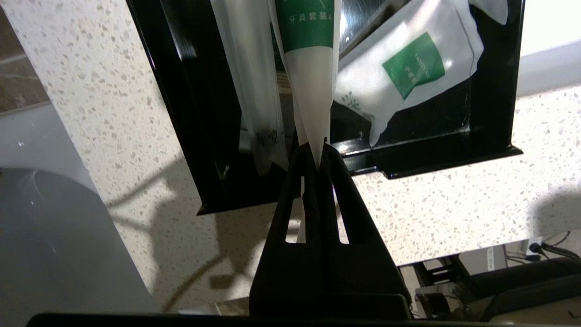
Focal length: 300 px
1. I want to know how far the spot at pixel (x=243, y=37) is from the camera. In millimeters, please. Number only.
181
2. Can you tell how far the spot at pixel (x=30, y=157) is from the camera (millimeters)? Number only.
501
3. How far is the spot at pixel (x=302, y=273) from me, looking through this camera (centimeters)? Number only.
7.5
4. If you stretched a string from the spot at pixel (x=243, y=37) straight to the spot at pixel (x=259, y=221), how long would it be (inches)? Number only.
5.8
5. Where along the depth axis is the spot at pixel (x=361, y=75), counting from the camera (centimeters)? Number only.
17.8
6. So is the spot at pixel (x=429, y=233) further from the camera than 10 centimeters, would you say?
Yes
